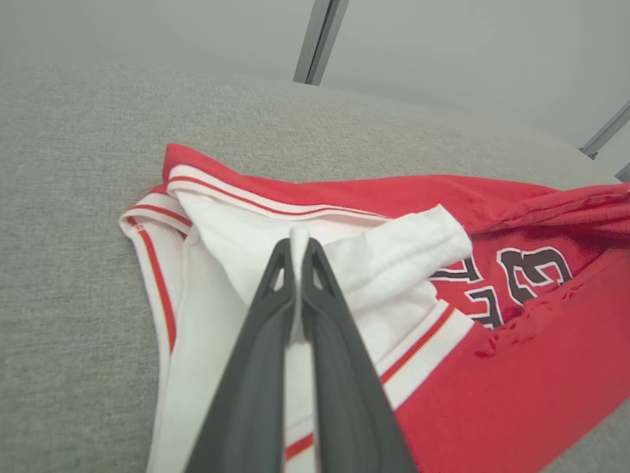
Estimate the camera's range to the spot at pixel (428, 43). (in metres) 0.673 metres
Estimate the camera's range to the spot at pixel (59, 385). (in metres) 0.113 metres
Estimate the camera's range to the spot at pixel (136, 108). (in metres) 0.232 metres
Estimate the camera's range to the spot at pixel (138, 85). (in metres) 0.257 metres
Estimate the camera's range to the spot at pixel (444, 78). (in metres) 0.753 metres
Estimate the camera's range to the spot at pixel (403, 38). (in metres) 0.652 metres
